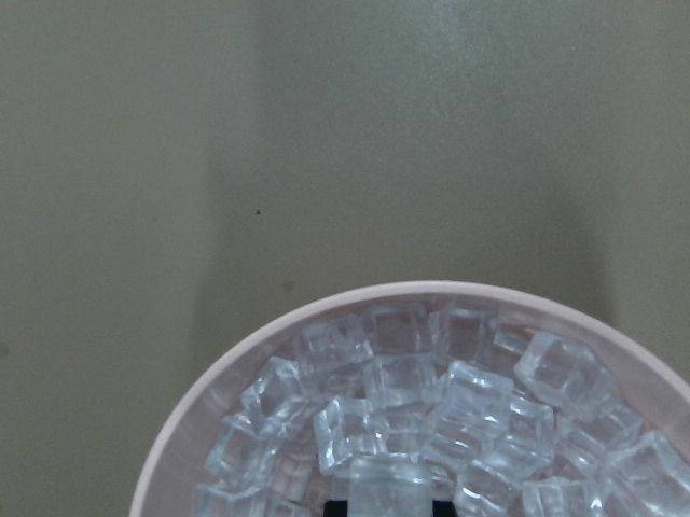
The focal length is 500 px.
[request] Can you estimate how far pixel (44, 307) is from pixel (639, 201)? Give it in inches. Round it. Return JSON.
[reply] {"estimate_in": 12}
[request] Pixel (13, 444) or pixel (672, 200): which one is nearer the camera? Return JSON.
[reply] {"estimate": "pixel (672, 200)"}
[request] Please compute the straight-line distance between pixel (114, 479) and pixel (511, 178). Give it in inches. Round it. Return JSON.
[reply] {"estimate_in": 10}
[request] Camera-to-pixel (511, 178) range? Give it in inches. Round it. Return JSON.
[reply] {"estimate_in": 9}
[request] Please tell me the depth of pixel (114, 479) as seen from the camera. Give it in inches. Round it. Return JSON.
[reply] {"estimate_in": 11}
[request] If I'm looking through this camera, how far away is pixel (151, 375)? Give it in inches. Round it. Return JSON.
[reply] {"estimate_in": 10}
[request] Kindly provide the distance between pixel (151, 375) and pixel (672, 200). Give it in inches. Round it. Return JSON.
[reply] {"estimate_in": 11}
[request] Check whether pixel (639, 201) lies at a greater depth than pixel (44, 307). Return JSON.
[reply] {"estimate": false}
